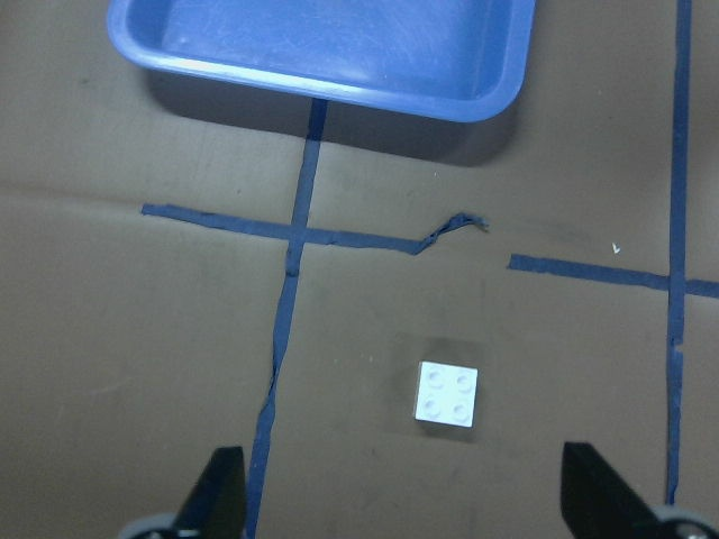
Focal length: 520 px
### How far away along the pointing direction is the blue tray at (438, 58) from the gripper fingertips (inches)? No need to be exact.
8

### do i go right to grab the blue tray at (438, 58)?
Yes

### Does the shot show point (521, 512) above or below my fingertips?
Below

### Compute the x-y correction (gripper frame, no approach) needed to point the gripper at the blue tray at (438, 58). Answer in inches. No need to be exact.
right: 2, then up: 7

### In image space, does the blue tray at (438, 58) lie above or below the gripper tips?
Above

